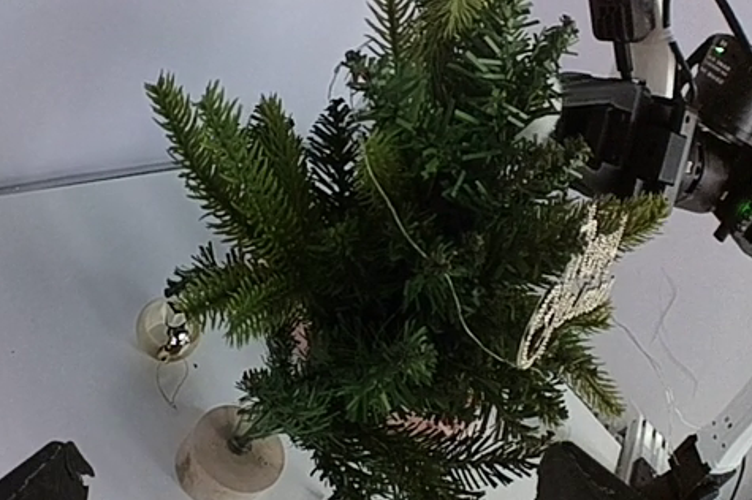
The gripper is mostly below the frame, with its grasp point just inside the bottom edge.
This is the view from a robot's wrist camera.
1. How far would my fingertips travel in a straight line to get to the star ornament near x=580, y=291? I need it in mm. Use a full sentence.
The straight-line distance between the gripper tips and the star ornament near x=580, y=291 is 151 mm.
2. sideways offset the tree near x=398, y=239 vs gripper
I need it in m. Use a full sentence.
In the left-right direction, the tree near x=398, y=239 is displaced from the claw by 0.027 m to the right.
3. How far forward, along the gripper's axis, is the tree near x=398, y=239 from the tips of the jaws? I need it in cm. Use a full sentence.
Along where the gripper points, the separation between its tips and the tree near x=398, y=239 is 9.3 cm.
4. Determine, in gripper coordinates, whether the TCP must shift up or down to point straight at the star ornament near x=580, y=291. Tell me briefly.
Move the gripper down.
